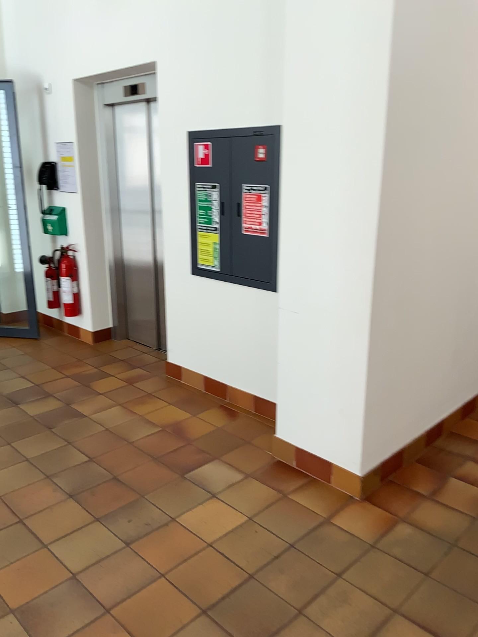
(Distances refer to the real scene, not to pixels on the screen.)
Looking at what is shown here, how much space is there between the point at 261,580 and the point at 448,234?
1.88 metres

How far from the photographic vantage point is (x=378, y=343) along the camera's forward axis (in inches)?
96.3

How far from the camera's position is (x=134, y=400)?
3.74 metres

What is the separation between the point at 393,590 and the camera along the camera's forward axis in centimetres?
206

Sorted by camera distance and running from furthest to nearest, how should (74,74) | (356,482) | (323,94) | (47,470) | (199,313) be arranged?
(74,74) → (199,313) → (47,470) → (356,482) → (323,94)

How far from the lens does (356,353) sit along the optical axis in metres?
2.48

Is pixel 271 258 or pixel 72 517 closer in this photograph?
pixel 72 517

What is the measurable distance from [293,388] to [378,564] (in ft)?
3.16

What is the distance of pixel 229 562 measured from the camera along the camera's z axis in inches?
86.7

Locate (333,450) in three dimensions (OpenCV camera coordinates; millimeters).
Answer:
(489, 711, 2707)

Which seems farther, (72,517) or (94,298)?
(94,298)

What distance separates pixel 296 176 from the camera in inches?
102

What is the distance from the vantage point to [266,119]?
120 inches

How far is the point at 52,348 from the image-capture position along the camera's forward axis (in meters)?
4.81

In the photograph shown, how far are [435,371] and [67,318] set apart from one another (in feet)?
11.0

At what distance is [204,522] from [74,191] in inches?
129

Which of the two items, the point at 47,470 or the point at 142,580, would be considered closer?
the point at 142,580

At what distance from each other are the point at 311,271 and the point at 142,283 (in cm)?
252

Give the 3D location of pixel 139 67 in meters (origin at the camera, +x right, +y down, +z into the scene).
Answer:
(-0.71, -1.77, 3.82)

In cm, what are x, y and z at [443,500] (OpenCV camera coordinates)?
(102, 94, 263)

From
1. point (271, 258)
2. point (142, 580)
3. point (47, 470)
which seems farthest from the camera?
point (271, 258)

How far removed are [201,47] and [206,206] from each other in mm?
983

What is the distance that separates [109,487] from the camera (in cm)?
269
